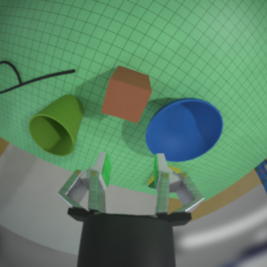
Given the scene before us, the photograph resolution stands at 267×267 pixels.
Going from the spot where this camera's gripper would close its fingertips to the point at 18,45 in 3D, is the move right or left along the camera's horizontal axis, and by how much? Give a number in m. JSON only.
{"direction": "left", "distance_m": 0.223}

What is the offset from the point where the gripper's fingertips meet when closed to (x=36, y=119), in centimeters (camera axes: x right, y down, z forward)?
(-15.4, -4.9, 4.9)

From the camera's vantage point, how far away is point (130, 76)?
17.0 centimetres

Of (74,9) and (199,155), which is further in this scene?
(199,155)

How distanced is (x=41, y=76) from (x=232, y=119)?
40.5 cm

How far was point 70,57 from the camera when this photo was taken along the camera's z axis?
0.19 metres

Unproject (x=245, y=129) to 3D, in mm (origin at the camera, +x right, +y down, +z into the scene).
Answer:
(279, -11, 265)

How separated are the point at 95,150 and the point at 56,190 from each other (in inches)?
20.40

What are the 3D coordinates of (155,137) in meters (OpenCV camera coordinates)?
(0.042, 0.007, 0.264)

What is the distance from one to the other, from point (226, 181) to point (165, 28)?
55.0 centimetres

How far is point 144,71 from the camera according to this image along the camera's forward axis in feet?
0.67

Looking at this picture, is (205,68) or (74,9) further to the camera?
(205,68)

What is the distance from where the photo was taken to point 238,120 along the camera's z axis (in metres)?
0.25

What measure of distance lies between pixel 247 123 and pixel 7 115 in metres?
0.62

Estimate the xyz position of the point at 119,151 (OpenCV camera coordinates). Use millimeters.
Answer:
(-34, 44, 326)

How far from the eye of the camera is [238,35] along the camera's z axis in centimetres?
13.8

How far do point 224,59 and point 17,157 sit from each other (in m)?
0.98

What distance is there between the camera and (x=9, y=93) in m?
0.22

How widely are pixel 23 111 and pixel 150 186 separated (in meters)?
0.40

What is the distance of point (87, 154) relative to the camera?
0.34 meters

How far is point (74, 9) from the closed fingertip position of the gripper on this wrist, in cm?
23.1

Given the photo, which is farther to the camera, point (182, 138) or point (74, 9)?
point (182, 138)

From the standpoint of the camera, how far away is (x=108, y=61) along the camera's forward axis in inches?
7.63

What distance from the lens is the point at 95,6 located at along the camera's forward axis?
5.33 inches
